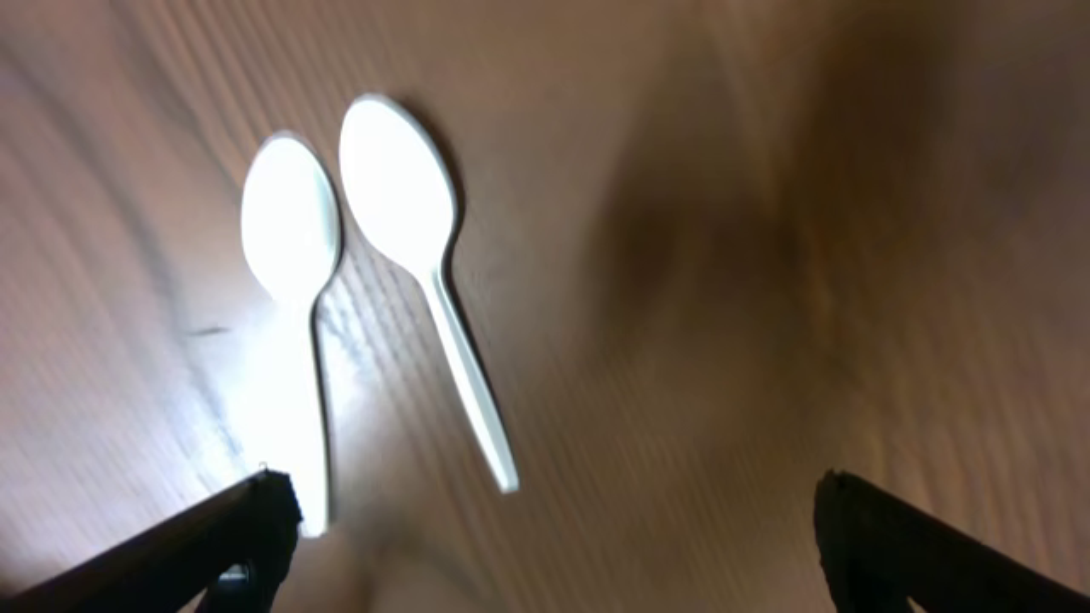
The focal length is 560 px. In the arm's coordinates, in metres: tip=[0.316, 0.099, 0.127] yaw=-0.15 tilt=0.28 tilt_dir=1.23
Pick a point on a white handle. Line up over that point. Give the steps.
White handle: at (479, 402)
Where the gripper would land: (528, 328)
Gap right in the image: about -0.021 m
Gap up in the image: about -0.033 m
Image right, in the arm's axes = (cos(yaw), sin(yaw)) = (cos(-0.15), sin(-0.15)) = (0.989, -0.149)
Image up, in the arm's axes = (-sin(yaw), cos(yaw)) = (0.149, 0.989)
Move = gap right * image right + gap up * image up = -0.021 * (0.989, -0.149) + (-0.033) * (0.149, 0.989) = (-0.026, -0.030) m
New position = tip + move = (0.316, 0.099) + (-0.026, -0.030) = (0.290, 0.069) m
Length of the move = sqrt((-0.026)^2 + (-0.030)^2) = 0.040 m
Already lined up (within 0.02 m)? 0.040 >= 0.02, so no
